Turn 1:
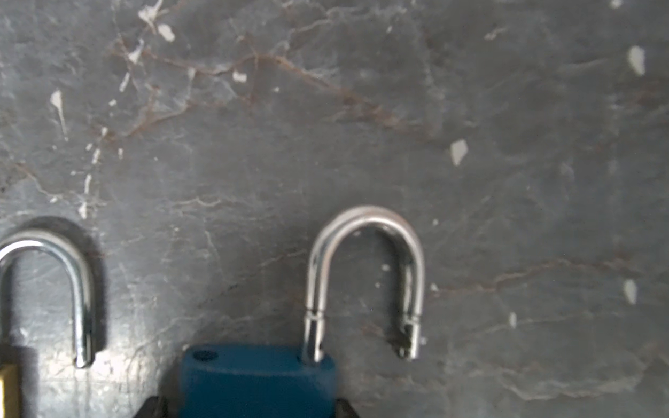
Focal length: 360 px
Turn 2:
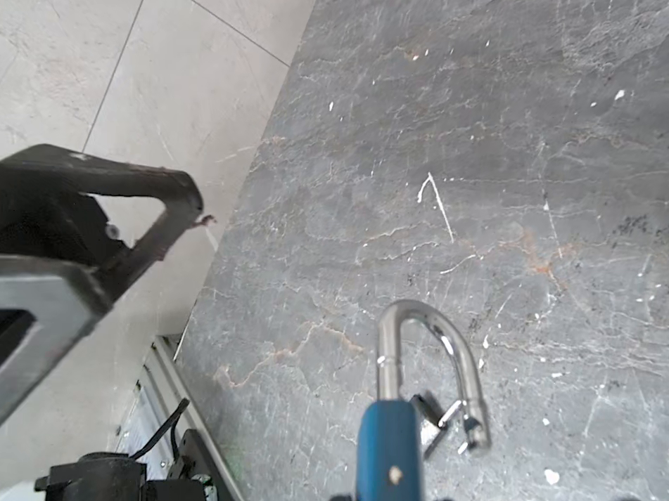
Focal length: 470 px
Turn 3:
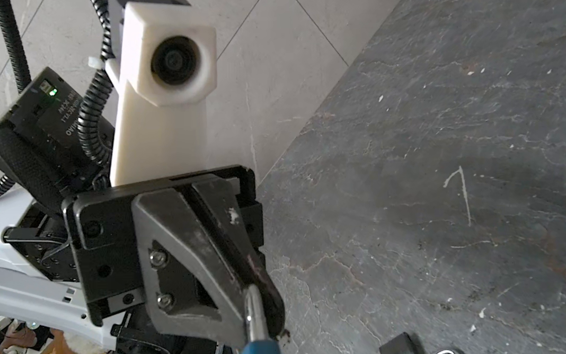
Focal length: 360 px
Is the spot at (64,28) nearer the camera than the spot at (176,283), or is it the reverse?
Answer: the spot at (176,283)
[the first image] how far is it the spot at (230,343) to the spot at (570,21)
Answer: 0.117 metres
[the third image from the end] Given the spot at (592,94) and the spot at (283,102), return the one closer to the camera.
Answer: the spot at (283,102)
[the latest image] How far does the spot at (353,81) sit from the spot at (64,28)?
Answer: 0.473 metres
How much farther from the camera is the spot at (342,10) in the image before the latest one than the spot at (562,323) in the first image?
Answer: 0.477 metres
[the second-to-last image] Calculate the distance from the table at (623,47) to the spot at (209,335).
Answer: 0.534 metres
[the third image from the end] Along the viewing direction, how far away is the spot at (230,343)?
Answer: 0.091 metres
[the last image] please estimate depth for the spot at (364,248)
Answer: 0.402 metres
